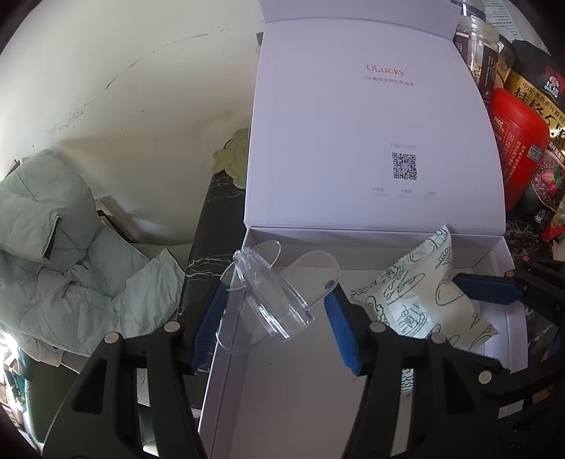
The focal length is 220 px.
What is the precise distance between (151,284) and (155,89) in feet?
1.39

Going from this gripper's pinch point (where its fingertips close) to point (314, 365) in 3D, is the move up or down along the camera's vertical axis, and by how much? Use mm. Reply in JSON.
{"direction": "down", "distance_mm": 69}

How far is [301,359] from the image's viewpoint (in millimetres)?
140

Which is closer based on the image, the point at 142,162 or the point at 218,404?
the point at 218,404

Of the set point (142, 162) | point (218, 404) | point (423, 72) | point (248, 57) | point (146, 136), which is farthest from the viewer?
point (142, 162)

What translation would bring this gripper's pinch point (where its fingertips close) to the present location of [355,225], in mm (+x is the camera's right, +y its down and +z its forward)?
(52, -35, 5)

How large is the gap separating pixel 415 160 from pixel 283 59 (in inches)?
5.47

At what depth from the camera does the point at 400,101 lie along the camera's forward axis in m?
0.13

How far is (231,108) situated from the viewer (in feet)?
1.10

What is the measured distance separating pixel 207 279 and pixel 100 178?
20.32 inches

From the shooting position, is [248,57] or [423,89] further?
[248,57]

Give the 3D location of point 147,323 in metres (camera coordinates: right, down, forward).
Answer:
(-0.297, 0.226, 0.402)

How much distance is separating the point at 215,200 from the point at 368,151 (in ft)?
0.62

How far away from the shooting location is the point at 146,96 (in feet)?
0.97

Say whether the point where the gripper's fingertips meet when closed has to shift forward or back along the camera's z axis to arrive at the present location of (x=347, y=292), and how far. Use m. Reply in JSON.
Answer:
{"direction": "forward", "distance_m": 0.036}

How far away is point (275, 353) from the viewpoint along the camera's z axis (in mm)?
145

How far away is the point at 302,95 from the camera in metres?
0.14

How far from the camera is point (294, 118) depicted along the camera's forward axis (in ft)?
0.48

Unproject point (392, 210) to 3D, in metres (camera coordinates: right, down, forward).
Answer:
(0.078, -0.011, 0.130)

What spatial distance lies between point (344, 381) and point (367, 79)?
234 mm

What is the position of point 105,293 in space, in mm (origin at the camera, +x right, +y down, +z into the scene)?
(-457, 182, 430)

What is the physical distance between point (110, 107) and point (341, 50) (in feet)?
1.43

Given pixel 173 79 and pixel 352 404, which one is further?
pixel 173 79

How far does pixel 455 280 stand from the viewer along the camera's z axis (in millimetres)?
110

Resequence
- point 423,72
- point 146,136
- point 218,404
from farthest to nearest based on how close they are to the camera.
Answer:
point 146,136, point 423,72, point 218,404

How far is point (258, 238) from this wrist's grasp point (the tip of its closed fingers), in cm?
4.0

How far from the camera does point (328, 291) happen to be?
0.11 meters
